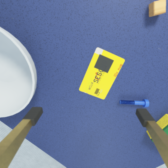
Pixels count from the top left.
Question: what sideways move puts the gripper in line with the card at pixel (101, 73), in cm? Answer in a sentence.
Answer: Seen from the wrist camera, the card at pixel (101, 73) is offset from the fingertips by 2.0 cm to the right.

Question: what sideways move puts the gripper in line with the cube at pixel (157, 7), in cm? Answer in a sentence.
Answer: Seen from the wrist camera, the cube at pixel (157, 7) is offset from the fingertips by 9.2 cm to the right.

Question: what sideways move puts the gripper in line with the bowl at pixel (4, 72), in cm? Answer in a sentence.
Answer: Seen from the wrist camera, the bowl at pixel (4, 72) is offset from the fingertips by 15.1 cm to the left.

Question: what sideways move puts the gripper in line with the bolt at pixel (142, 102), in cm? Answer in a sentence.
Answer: Seen from the wrist camera, the bolt at pixel (142, 102) is offset from the fingertips by 10.1 cm to the right.

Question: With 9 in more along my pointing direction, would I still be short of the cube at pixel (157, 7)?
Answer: no

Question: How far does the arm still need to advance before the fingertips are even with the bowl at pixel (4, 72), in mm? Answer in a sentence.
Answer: Depth-wise, along the approach, the bowl at pixel (4, 72) lies in front of the fingers by 101 mm.

